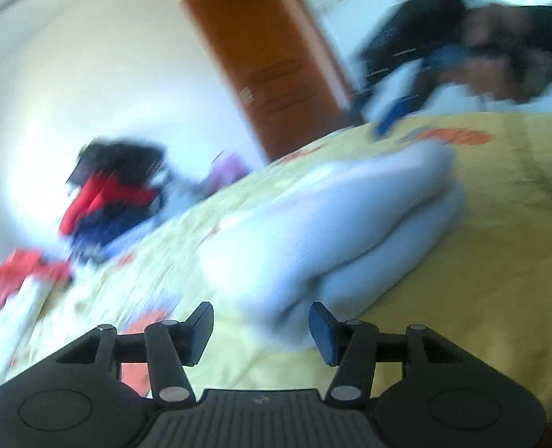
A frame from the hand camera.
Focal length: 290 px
Do you think pixel (27, 260) or the brown wooden door near (265, 68) is closer to the camera? -> Pixel (27, 260)
Quick one: pixel (136, 300) or pixel (451, 446), which is farther out from the camera? -> Pixel (136, 300)
depth of pixel (152, 85) -> 214 cm
how about pixel (15, 229), is it farther than 440 cm from the camera
Yes or no? -> No
Pixel (47, 176) — depth? -> 200 cm
How far does the camera sit from pixel (334, 76)? -> 249 cm
